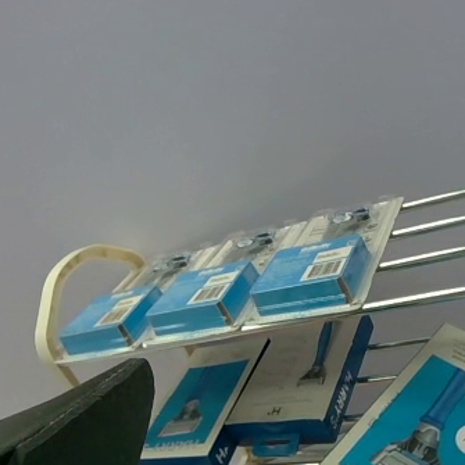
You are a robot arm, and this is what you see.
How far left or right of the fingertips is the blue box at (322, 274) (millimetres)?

right: 13 mm

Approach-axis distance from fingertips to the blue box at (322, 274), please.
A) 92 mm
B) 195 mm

B

